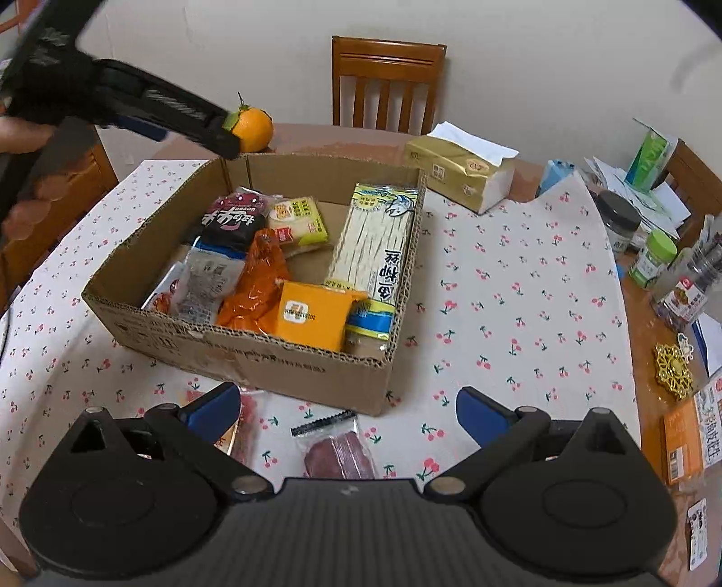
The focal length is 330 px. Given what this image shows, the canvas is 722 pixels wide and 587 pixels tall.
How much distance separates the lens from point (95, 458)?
53mm

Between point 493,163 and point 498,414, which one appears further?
point 493,163

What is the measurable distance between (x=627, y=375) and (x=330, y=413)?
294 mm

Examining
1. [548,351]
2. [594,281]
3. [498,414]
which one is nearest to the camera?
[498,414]

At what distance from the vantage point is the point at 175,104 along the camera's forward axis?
0.416 feet

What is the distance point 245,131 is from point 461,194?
344 millimetres

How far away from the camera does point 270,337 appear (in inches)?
7.30

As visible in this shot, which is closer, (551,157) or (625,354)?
(625,354)

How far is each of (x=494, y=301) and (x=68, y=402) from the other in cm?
42.9

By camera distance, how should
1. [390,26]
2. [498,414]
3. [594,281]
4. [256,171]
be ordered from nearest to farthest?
[498,414], [594,281], [256,171], [390,26]

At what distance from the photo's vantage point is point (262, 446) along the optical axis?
0.733ft

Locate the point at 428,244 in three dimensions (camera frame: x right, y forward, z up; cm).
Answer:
(8.8, 36.0, 7.2)

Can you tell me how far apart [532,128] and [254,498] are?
134.5 cm

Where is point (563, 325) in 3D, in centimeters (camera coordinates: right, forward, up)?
(21.8, 29.1, -1.5)

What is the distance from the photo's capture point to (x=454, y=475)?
59mm

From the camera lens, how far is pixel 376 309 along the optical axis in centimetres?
26.4

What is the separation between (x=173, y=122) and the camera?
0.426 feet

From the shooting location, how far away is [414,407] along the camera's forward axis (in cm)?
24.4

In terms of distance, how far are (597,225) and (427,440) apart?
0.33 m

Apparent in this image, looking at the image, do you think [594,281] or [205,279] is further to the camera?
[594,281]

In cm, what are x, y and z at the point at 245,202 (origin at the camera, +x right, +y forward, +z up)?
(-10.8, 32.9, 11.3)

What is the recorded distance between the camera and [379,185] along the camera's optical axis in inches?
13.96

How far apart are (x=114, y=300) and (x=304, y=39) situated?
46.10 inches
